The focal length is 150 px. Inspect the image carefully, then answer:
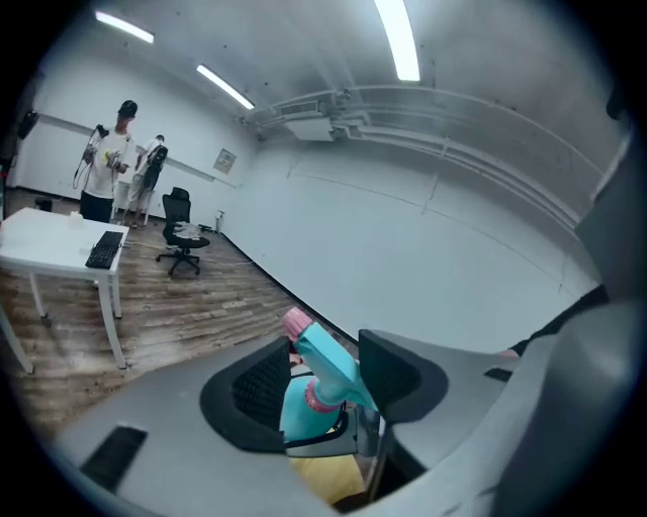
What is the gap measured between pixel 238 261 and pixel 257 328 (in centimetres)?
209.3

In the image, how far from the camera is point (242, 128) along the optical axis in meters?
3.407

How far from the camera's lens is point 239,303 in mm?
1935

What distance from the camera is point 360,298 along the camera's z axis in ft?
7.548

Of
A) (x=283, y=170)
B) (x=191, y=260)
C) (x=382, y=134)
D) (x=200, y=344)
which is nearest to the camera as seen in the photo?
(x=200, y=344)

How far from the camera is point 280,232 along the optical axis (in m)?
3.165

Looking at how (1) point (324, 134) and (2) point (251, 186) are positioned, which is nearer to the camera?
(1) point (324, 134)

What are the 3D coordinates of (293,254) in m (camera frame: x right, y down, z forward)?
(-0.588, -0.044, 2.949)

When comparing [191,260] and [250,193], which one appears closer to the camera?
[191,260]

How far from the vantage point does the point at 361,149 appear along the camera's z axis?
2.516 m

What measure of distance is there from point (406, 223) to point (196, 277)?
3.287 meters

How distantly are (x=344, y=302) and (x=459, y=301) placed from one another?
5.681 feet

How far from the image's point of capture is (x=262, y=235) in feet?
11.222

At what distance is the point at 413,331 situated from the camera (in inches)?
74.37

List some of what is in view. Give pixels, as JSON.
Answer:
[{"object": "pink collar", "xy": [321, 401]}]

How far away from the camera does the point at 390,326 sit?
2.048 m

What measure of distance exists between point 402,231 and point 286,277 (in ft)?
7.417

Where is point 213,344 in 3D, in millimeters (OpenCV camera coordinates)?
(-1038, 833, 1137)
